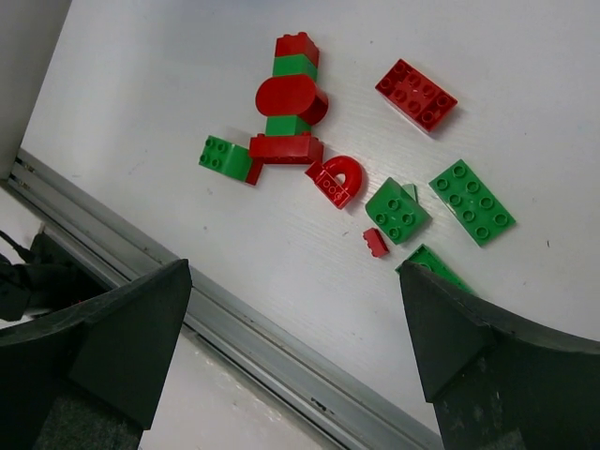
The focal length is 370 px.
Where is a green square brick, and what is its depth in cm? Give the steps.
Pixel: (397, 210)
Edges: (376, 192), (415, 232)
Size in the image = sqrt((415 - 376)**2 + (232 - 192)**2) = 56 px
Actual size ~ 4.6 cm
Distance from the camera = focal length * actual size / size in the image = 370 * 4.6 / 56 = 30.4 cm
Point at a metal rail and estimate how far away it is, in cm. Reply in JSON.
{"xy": [253, 328], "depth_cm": 37.5}
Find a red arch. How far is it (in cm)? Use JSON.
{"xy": [337, 180], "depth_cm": 33.9}
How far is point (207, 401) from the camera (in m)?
0.373
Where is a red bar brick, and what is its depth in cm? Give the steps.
Pixel: (286, 148)
Edges: (248, 148), (322, 148)
Size in the image = 322 - 248 = 74 px
Actual size ~ 7.0 cm
Distance from the camera = focal length * actual size / size in the image = 370 * 7.0 / 74 = 35.0 cm
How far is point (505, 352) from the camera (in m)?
0.069
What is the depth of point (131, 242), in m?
0.457
